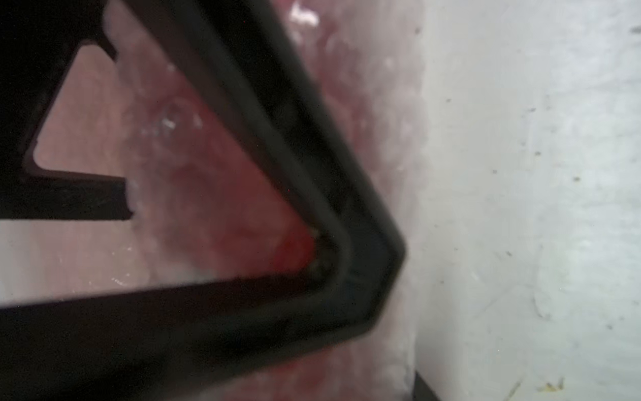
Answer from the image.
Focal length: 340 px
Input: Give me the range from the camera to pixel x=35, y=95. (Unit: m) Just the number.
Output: 0.077
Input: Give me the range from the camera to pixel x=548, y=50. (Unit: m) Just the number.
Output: 0.083
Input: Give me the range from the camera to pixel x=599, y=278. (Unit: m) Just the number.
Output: 0.092
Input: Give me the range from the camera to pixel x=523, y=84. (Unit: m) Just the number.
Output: 0.085
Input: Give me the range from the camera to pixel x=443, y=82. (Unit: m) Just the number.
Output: 0.089
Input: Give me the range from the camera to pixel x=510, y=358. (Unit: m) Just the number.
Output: 0.102
